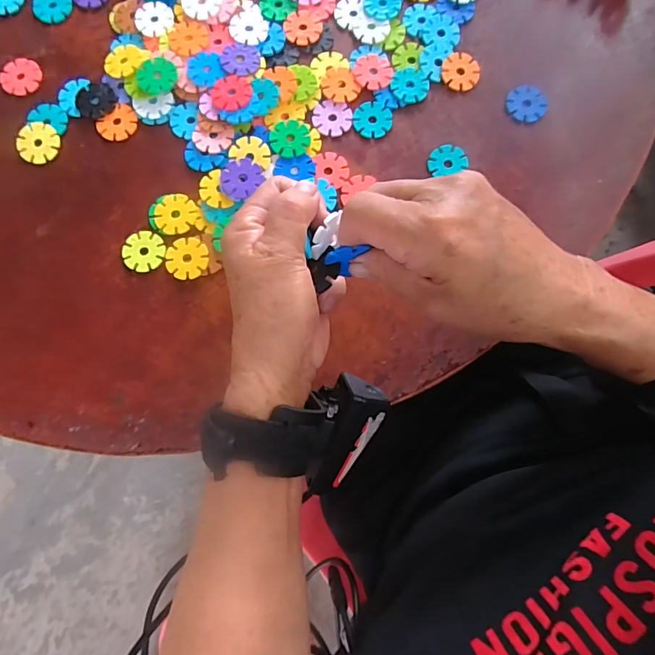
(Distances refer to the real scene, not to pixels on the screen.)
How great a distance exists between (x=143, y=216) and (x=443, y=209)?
0.255 meters

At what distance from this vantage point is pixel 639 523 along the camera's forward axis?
0.609 ft

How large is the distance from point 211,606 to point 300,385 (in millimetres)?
109

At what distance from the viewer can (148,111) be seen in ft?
1.179

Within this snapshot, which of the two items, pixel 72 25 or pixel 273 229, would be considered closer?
pixel 273 229

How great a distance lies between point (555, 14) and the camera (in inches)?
14.77

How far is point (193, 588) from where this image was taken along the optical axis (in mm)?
220

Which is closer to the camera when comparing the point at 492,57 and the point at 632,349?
the point at 632,349

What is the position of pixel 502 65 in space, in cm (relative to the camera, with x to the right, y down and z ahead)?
(14.5, -21.6, 36.1)

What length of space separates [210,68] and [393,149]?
0.160 m

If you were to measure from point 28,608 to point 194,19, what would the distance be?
37.15 inches

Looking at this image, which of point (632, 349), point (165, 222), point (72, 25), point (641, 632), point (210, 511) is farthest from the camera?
point (72, 25)

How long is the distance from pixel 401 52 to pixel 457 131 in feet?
0.273

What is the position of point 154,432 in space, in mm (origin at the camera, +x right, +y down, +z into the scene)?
(-121, 74, 322)

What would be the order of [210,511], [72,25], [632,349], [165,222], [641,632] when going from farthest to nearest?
1. [72,25]
2. [165,222]
3. [210,511]
4. [632,349]
5. [641,632]

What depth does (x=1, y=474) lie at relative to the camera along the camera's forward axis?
823 millimetres

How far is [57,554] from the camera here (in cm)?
81.7

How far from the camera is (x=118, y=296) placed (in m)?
0.338

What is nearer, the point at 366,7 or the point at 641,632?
the point at 641,632

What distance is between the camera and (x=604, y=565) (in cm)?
18.7

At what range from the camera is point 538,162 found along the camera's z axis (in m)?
0.352

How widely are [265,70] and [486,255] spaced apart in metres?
0.273

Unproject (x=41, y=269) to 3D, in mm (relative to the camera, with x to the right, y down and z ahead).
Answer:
(-214, -44, 344)
